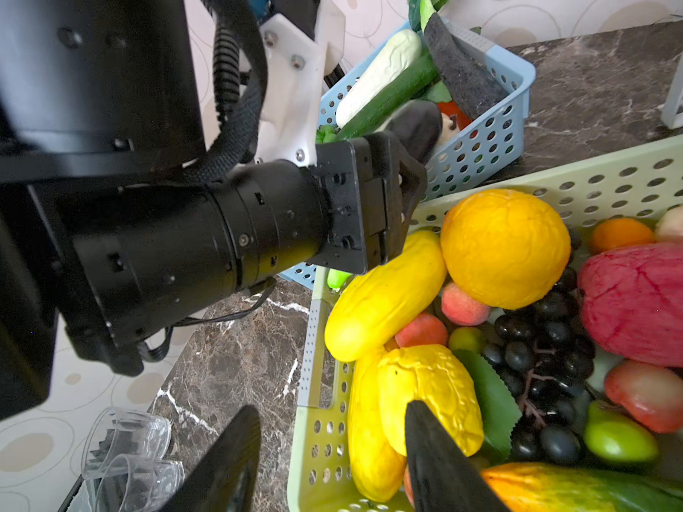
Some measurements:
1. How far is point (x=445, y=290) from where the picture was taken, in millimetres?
237 mm
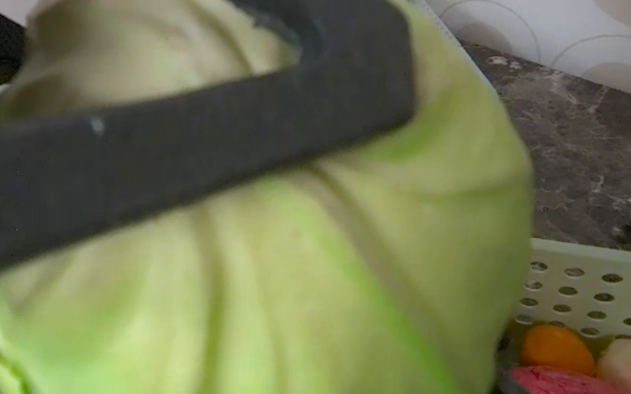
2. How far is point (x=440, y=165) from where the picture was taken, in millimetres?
69 mm
